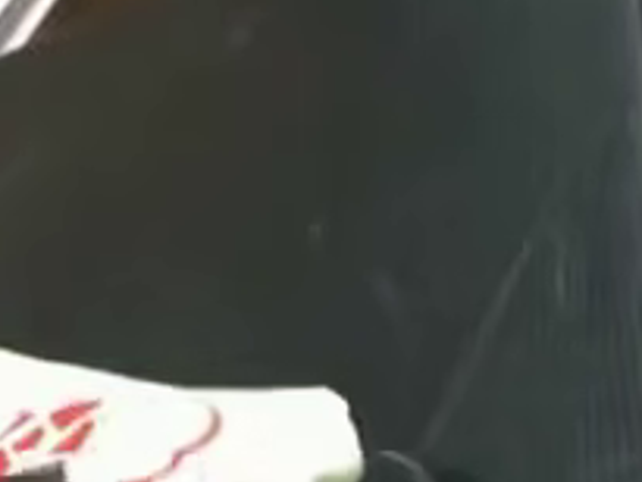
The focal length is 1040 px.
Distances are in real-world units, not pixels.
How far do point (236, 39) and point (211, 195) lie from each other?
119 millimetres

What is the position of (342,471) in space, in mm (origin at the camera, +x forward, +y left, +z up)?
(240, -4, -53)

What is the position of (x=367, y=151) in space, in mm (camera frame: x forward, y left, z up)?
(347, -14, 30)

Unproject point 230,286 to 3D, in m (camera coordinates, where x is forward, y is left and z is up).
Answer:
(0.331, 0.030, -0.014)

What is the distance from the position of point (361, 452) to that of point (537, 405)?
0.042 metres

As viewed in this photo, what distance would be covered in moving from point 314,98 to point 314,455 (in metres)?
0.179

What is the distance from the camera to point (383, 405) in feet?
0.857

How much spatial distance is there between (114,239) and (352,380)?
0.502ft

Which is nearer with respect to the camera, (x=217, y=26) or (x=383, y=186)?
(x=383, y=186)

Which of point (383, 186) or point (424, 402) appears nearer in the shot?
point (424, 402)

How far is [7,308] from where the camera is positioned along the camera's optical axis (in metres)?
0.396

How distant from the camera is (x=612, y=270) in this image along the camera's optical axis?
0.257 m

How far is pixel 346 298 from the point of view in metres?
0.297

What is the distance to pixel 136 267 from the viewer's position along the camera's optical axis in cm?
36.9

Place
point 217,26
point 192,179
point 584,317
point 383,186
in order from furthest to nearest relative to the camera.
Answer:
1. point 217,26
2. point 192,179
3. point 383,186
4. point 584,317

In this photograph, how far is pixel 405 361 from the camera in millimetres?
268

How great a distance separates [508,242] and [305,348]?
62 mm

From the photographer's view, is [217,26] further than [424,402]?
Yes

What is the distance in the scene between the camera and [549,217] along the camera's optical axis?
0.281 meters

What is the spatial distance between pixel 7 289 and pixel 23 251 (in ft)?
0.075

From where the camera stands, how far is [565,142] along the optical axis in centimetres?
29.9

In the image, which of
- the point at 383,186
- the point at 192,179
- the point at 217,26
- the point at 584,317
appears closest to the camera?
the point at 584,317

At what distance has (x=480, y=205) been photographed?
29.8 centimetres
